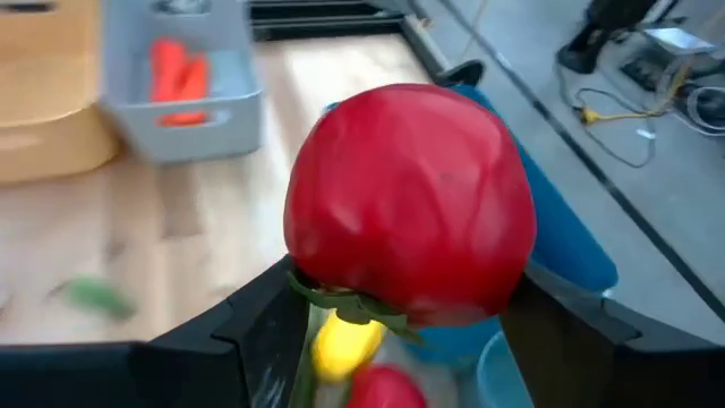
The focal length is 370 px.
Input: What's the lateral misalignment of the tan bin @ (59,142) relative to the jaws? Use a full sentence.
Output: Compared with the fingertips, the tan bin @ (59,142) sits off to the side by 27.4 centimetres to the left.
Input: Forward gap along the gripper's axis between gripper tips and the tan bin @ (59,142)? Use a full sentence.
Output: Depth-wise, along the approach, the tan bin @ (59,142) lies in front of the fingers by 21.4 centimetres.
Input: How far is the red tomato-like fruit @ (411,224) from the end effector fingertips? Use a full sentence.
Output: The distance separating the red tomato-like fruit @ (411,224) from the fingertips is 3.6 centimetres.
